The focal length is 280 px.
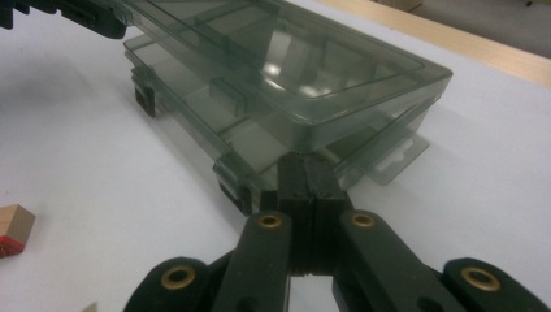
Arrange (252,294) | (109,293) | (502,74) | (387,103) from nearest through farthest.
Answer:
(252,294), (387,103), (109,293), (502,74)

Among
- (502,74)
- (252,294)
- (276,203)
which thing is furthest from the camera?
(502,74)

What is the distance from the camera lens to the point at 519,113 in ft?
0.700

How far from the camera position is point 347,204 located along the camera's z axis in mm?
79

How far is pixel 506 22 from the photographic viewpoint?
1729mm

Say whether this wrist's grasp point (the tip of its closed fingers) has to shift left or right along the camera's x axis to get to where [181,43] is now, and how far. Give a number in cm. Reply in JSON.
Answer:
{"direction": "left", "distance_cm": 5.5}

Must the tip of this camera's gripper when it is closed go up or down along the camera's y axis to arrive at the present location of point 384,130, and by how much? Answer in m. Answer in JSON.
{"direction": "up", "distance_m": 0.018}

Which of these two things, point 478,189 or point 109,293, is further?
point 478,189

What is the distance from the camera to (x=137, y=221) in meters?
0.166

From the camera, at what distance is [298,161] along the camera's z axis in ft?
0.312

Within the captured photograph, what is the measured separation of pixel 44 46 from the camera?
308 millimetres

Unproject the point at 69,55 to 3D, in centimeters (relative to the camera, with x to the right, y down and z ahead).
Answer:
(-21.6, -10.6, 29.4)

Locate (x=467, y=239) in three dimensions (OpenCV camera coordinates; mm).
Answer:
(104, 45, 152)

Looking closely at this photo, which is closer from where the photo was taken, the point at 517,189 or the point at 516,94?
the point at 517,189

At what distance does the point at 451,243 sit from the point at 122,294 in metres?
0.173

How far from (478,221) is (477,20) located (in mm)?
2167

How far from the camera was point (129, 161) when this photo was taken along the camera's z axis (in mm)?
196

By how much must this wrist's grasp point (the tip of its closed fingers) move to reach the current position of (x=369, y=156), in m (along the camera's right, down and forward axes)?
(0.035, -0.006, 0.018)

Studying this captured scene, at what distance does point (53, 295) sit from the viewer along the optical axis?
0.140m

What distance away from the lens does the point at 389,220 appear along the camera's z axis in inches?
6.35

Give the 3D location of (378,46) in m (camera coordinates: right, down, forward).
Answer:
(0.068, -0.072, 0.185)

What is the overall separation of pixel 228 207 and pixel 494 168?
6.79 inches

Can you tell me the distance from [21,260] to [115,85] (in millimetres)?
160

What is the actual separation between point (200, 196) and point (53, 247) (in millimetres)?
84

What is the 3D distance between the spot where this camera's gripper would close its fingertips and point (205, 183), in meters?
0.088

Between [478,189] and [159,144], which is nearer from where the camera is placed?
[478,189]

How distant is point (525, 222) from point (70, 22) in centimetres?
47.6
